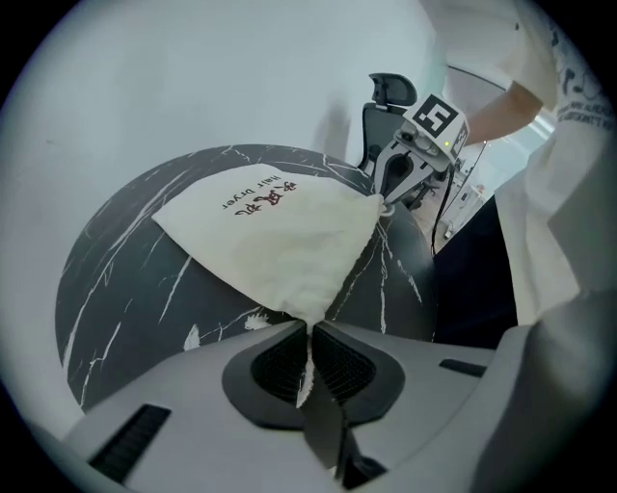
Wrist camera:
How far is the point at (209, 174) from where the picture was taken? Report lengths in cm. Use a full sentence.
From the lens, the point at (209, 174) is about 28.4 cm away.
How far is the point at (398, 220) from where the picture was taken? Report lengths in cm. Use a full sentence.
From the lens, the point at (398, 220) is about 25.4 cm away.
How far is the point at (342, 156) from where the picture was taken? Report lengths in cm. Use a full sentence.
From the lens, the point at (342, 156) is about 111.3 cm away.
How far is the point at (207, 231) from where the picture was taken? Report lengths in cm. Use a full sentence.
From the lens, the point at (207, 231) is about 15.5 cm away.
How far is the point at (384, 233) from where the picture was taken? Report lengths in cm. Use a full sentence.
From the lens, the point at (384, 233) is about 21.9 cm away.
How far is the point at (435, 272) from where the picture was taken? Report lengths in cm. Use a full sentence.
From the lens, the point at (435, 272) is about 18.1 cm away.
